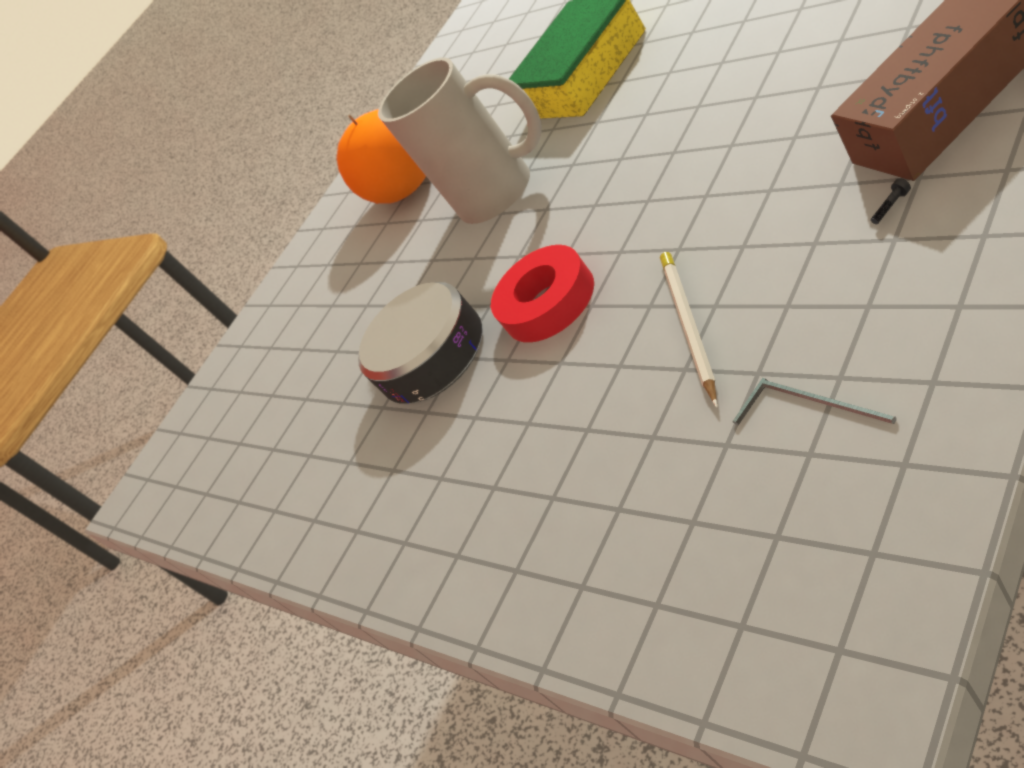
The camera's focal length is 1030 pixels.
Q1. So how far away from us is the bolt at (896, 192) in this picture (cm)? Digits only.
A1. 55.5

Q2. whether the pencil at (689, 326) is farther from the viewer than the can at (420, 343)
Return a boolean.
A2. False

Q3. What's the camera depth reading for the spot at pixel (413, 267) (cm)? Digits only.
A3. 80.6

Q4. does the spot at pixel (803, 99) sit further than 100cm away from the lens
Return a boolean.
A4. False

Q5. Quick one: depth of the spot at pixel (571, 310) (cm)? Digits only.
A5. 64.7

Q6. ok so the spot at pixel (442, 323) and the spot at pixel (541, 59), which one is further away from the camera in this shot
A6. spot at pixel (541, 59)

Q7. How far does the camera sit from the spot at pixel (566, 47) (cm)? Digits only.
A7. 80.8

